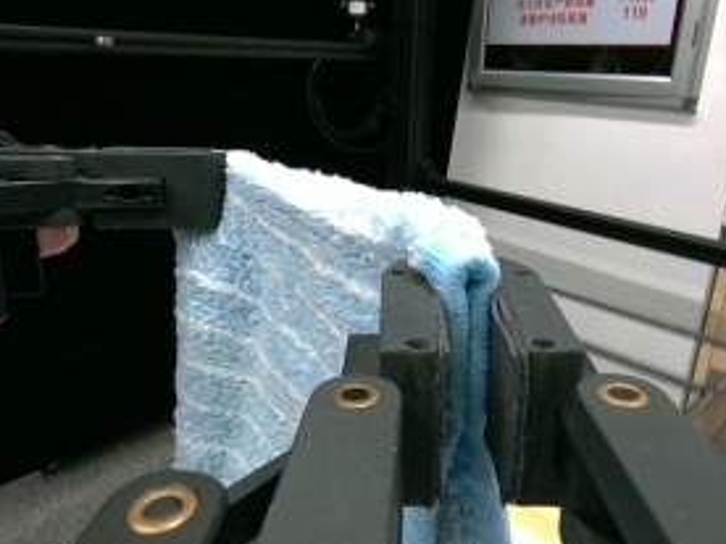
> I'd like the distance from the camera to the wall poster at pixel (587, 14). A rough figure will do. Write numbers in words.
four feet
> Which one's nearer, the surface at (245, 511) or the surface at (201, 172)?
the surface at (245, 511)
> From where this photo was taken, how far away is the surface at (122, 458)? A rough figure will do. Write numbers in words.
five feet
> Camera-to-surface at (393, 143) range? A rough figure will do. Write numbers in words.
five feet
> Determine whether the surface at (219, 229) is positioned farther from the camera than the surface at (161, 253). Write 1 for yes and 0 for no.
0
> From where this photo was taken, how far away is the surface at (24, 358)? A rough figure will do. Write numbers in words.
four feet
